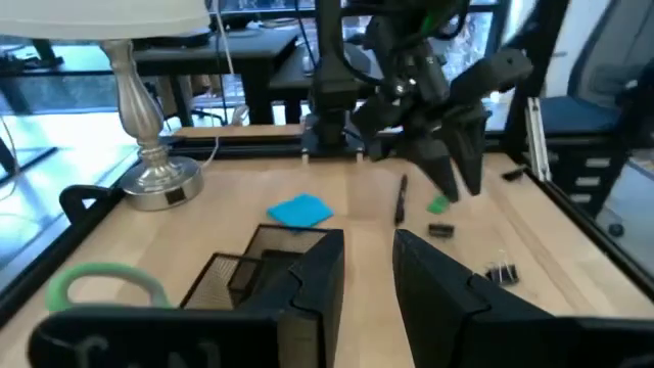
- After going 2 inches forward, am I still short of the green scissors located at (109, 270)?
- yes
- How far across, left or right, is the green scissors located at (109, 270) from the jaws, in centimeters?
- left 14.7 centimeters
